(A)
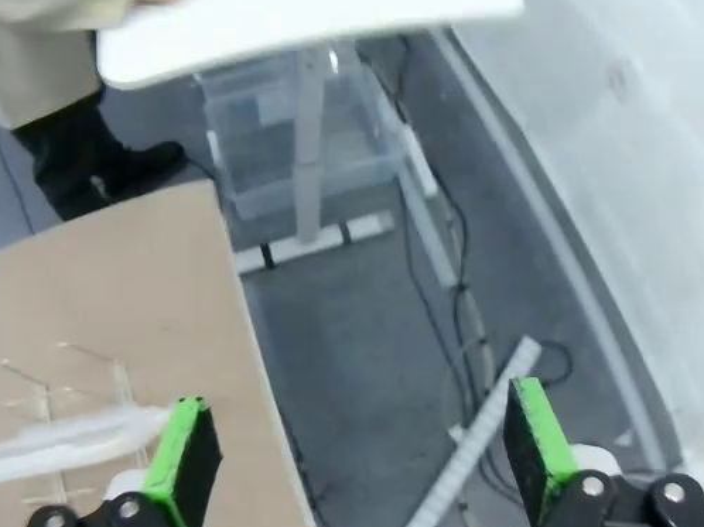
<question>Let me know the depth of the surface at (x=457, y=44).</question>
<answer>~1.81 m</answer>
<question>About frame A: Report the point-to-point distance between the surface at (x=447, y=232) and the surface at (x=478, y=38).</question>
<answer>~0.75 m</answer>
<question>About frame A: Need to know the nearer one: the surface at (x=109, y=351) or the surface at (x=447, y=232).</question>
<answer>The surface at (x=109, y=351)</answer>
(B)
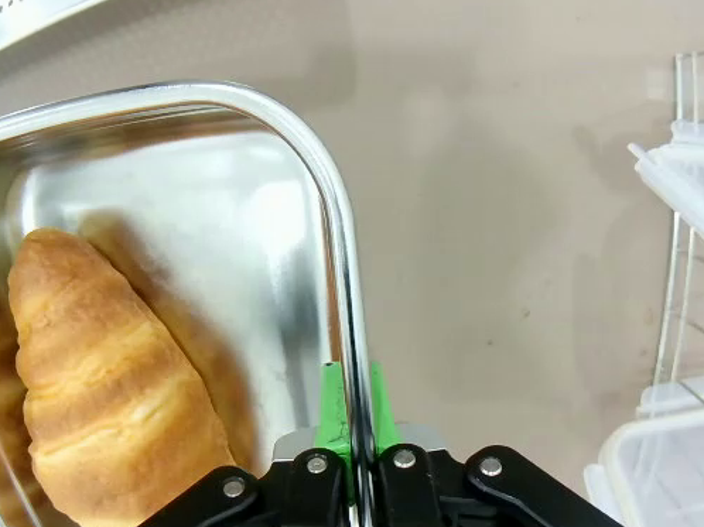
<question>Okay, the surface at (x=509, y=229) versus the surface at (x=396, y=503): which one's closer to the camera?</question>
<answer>The surface at (x=396, y=503)</answer>
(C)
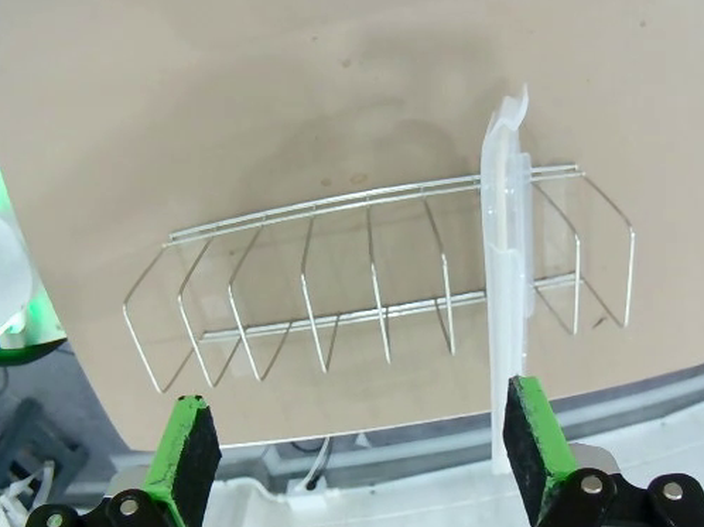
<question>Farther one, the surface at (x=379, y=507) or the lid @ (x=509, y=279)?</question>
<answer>The surface at (x=379, y=507)</answer>
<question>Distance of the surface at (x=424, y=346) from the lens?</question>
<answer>~0.40 m</answer>
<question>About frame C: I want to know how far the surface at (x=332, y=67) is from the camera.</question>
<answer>~0.32 m</answer>
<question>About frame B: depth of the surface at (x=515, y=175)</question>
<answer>~0.26 m</answer>
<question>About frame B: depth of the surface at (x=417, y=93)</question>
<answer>~0.25 m</answer>
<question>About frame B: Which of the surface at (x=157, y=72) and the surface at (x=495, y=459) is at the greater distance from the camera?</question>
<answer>The surface at (x=157, y=72)</answer>
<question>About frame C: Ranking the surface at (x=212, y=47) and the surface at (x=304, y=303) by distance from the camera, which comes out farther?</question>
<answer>The surface at (x=304, y=303)</answer>
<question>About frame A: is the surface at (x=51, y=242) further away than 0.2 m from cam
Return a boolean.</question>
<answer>True</answer>
